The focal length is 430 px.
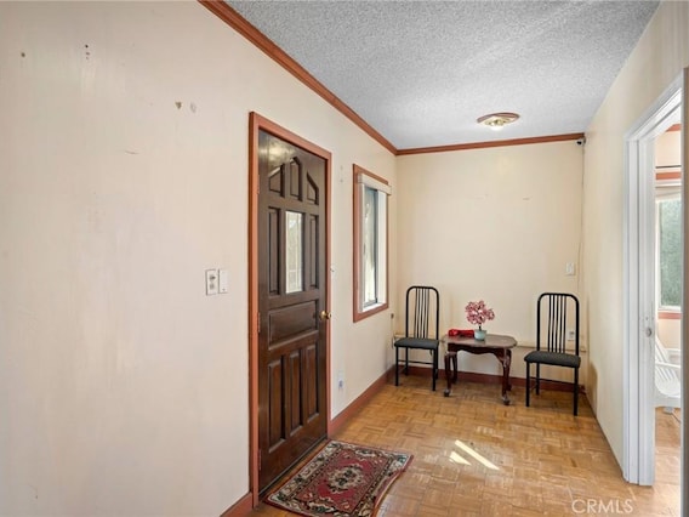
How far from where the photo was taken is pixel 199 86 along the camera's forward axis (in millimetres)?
1842

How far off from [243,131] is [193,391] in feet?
4.12

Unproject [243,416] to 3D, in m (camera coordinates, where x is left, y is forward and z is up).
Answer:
(0.51, 2.15, -0.80)

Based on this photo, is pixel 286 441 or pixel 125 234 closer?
pixel 125 234

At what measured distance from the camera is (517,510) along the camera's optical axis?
7.47 feet

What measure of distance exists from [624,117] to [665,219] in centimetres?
234

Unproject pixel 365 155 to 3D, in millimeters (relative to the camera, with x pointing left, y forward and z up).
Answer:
(-189, 3912, 927)

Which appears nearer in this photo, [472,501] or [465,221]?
[472,501]

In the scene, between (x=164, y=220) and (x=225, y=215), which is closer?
(x=164, y=220)

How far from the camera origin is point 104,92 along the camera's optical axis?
1403 millimetres

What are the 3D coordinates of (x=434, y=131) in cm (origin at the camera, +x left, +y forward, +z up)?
(-84, 407, 119)

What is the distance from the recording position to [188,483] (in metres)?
1.79

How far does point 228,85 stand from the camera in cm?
204

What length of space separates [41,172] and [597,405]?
12.9ft

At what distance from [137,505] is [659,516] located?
8.04 ft

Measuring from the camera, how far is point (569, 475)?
264cm

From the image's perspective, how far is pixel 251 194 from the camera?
2200mm

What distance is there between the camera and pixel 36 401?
3.93 ft

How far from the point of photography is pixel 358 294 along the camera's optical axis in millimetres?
3718

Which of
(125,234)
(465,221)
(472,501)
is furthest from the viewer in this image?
(465,221)

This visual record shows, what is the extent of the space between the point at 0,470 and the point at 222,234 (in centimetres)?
116

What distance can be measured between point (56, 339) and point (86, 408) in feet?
0.85

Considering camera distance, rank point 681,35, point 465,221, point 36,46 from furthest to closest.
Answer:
point 465,221, point 681,35, point 36,46
